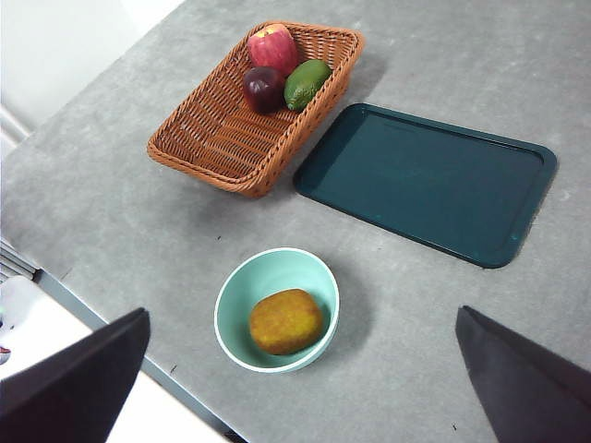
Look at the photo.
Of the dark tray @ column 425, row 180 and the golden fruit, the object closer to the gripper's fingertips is the golden fruit.
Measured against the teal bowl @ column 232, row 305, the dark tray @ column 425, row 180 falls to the right in the image.
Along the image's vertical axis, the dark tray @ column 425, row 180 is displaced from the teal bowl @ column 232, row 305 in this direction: up.
